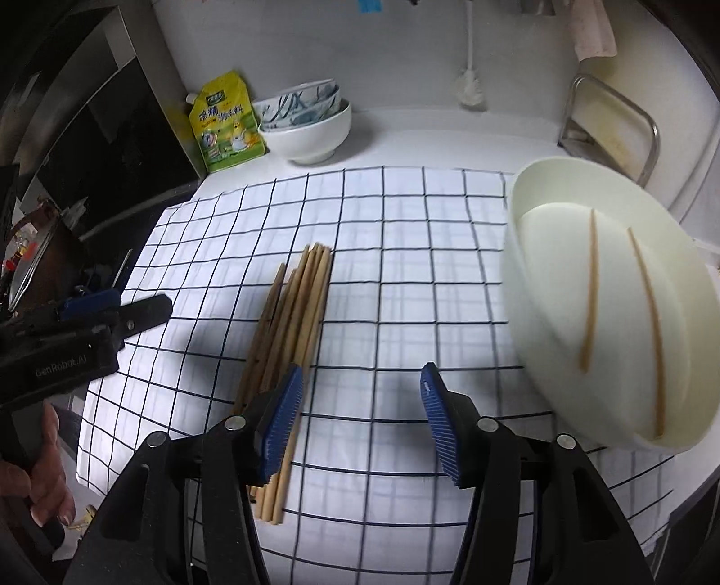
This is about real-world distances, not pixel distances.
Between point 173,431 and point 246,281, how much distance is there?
16.9 cm

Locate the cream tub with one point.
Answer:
(603, 311)

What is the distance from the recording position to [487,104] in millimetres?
332

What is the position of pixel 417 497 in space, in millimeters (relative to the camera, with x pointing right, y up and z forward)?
(39, -130, 154)

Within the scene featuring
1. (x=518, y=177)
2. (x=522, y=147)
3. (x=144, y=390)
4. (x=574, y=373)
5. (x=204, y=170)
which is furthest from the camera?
(x=204, y=170)

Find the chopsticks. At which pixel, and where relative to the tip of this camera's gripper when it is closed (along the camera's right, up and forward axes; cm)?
(288, 333), offset (-6.1, 1.4, 9.4)

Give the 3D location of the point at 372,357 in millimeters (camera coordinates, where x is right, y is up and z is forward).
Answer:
(9, -39, 211)

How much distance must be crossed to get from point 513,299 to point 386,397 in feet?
0.37

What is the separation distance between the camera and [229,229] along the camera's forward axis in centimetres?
31.4

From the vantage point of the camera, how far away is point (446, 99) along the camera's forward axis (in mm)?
341

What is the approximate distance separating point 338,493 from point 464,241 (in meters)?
0.25

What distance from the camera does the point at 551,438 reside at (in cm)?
15.5

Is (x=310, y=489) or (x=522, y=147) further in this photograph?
(x=522, y=147)

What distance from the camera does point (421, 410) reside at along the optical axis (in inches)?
7.31

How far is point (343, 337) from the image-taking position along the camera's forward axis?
22.2 cm

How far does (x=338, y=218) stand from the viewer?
11.51 inches

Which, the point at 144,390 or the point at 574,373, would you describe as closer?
the point at 574,373

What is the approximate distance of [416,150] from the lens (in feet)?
1.17

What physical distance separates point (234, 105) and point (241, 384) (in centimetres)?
44.2
